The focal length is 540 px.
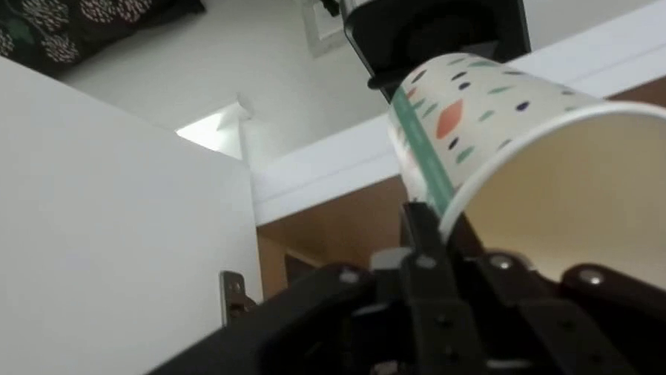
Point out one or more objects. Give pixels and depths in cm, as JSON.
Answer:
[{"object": "spotted cup", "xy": [549, 166], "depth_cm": 21.7}]

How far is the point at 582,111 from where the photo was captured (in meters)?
0.148

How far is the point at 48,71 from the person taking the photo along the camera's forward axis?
1.144 meters

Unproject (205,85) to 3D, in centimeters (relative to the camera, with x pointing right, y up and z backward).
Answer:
(-23.7, 19.0, -100.4)

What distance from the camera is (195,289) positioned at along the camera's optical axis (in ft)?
1.040

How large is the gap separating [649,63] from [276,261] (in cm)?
28.0

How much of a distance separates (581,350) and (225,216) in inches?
11.75

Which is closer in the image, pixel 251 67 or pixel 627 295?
pixel 627 295

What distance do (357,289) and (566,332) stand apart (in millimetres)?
42

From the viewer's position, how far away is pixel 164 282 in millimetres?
299

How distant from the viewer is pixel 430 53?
574 mm

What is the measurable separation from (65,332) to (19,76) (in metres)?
0.132

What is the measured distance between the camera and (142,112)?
1.061 meters

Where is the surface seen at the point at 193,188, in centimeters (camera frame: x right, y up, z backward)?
(-9.0, -0.1, -35.1)

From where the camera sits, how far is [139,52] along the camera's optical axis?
3.660 ft

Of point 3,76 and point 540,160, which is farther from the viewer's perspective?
point 3,76

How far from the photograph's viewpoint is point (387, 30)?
539 millimetres

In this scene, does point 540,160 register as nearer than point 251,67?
Yes
